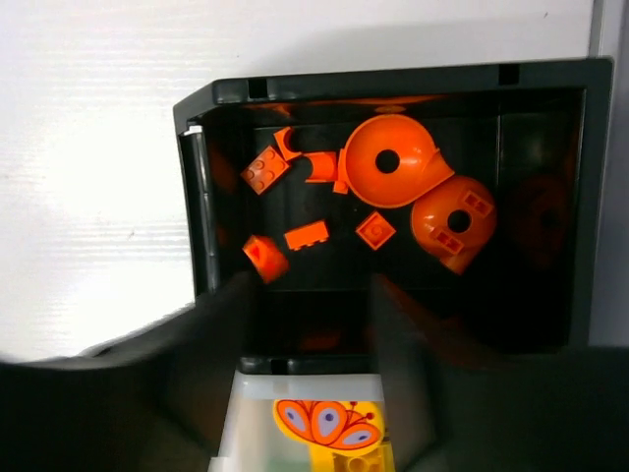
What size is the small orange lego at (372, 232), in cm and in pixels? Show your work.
Actual size ≈ 1.7 cm
Edge pixels: (365, 241), (385, 220)
Size in the image = √((385 - 365)² + (241 - 220)²) = 29 px
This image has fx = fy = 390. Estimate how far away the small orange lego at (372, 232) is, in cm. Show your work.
Distance from the camera = focal length × actual size / size in the image = 390 × 1.7 / 29 = 22.9 cm
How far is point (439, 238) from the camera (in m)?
0.21
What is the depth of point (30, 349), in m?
0.26
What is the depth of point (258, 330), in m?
0.19
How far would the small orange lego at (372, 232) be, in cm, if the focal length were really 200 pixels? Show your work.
Distance from the camera = focal length × actual size / size in the image = 200 × 1.7 / 29 = 11.7 cm
